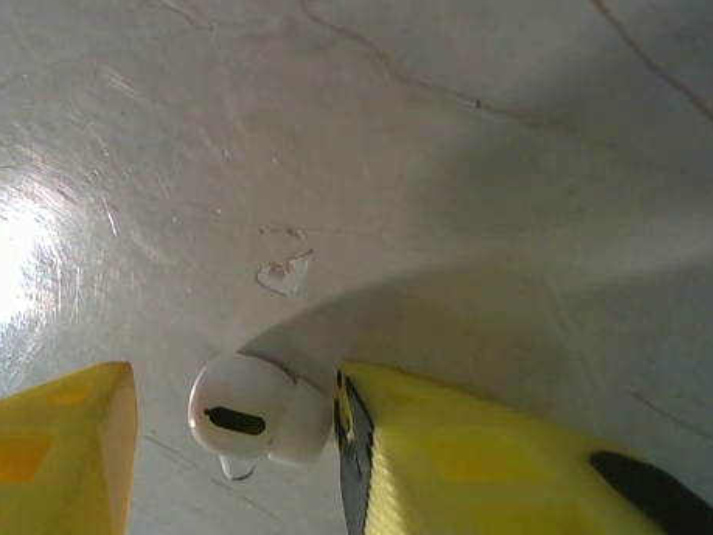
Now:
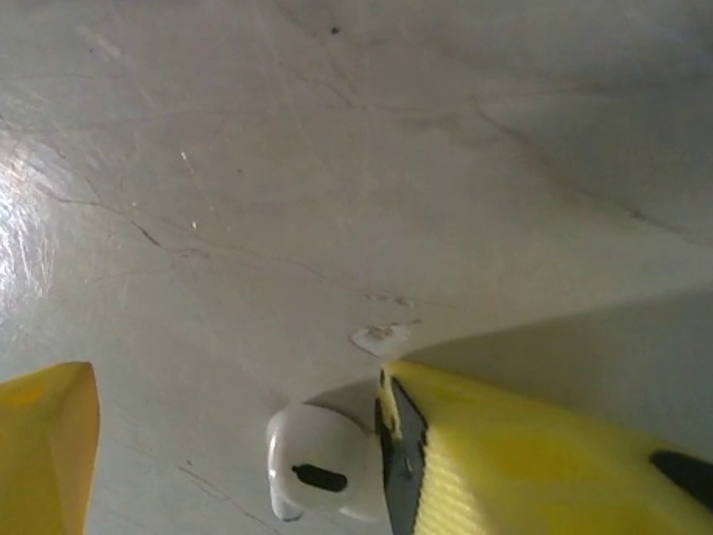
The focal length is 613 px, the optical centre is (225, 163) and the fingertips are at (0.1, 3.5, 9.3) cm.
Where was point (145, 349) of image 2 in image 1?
[89, 315]
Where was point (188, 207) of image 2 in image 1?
[89, 158]
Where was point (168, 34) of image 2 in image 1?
out of view
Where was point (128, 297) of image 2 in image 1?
[63, 262]
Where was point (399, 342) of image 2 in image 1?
[300, 277]
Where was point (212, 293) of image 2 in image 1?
[129, 246]
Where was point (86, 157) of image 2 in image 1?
out of view
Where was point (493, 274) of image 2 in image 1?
[364, 190]
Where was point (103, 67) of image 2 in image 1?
out of view
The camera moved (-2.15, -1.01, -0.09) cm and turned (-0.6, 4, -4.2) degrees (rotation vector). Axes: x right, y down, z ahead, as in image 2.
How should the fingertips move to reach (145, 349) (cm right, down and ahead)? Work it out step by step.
Same point in image 1: (89, 315)
Lens distortion: small
Without the rotation = (89, 315) rotated by (0.6, -4, 4.2) degrees = (33, 299)
Disparity in x = 33 - 145 = -112 px
Pixels from centre = 33 - 225 = -192 px
Depth = (focal length * move right - pixels from centre * move ahead) / disparity = (613 * (-2.15) - (-192) * (-0.09)) / (-112) = (-1317.95 - 17.28) / (-112) = -1335.23 / (-112) = 11.9 cm
Right of the camera = (x - centre x) * depth / focal length = (145 - 225) * 11.9 / 613 = -1.6 cm
Down from the camera = (y - centre y) * depth / focal length = (349 - 163) * 11.9 / 613 = 3.6 cm
From the fingertips = (right, down, depth) - fingertips = (-1.6, 3.6, 11.9) - (0.1, 3.5, 9.3) = (-1.7, 0.1, 2.6) cm
Between the fingers? no
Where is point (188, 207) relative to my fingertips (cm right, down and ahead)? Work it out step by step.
Same point in image 1: (89, 158)
Lens distortion: small
Without the rotation = (89, 158) rotated by (0.6, -4, 4.2) degrees = (44, 140)
Disparity in x = 44 - 188 = -144 px
Pixels from centre = 44 - 225 = -181 px
Depth = (focal length * move right - pixels from centre * move ahead) / disparity = (613 * (-2.15) - (-181) * (-0.09)) / (-144) = (-1317.95 - 16.29) / (-144) = -1334.24 / (-144) = 9.3 cm
Right of the camera = (x - centre x) * depth / focal length = (188 - 225) * 9.3 / 613 = -0.6 cm
Down from the camera = (y - centre y) * depth / focal length = (207 - 163) * 9.3 / 613 = 0.7 cm
From the fingertips = (right, down, depth) - fingertips = (-0.6, 0.7, 9.3) - (0.1, 3.5, 9.3) = (-0.7, -2.8, 0.0) cm
Between the fingers? no
